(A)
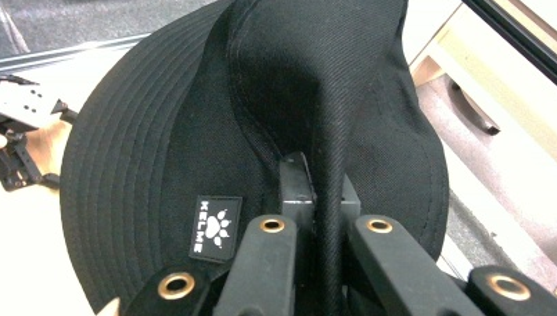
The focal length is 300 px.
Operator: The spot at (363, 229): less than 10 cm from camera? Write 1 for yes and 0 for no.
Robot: 1
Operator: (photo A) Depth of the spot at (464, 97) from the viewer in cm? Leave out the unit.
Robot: 182.9
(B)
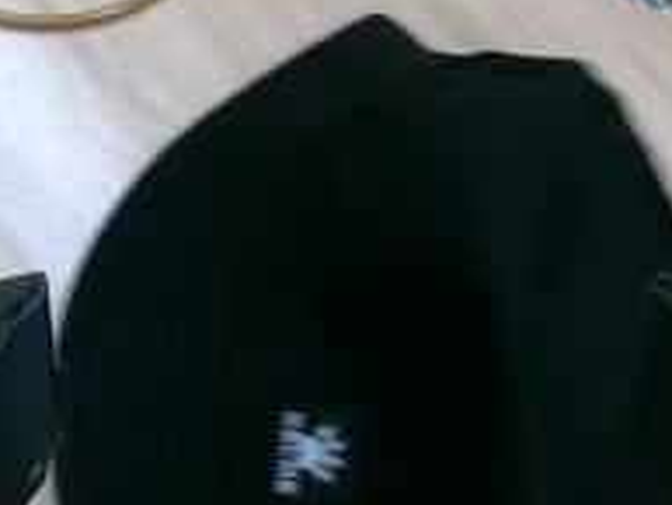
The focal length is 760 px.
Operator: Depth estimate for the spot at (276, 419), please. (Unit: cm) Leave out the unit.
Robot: 26.9
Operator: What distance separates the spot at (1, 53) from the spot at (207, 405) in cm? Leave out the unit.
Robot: 16.2
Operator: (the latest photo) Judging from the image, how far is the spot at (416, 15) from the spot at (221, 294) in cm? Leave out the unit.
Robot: 16.7
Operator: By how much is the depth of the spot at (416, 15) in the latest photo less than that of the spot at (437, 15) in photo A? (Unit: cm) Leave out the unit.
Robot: 86.0
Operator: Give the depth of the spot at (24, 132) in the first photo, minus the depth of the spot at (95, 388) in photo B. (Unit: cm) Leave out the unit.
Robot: 7.1
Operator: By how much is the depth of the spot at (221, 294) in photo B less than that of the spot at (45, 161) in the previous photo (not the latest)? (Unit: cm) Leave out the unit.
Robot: 13.3
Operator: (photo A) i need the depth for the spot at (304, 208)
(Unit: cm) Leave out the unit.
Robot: 8.0
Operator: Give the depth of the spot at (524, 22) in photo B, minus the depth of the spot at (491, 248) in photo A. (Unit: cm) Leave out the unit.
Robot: -96.4
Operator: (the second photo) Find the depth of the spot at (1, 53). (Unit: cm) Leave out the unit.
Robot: 29.4
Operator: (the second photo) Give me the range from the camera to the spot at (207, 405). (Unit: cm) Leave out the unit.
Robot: 27.4
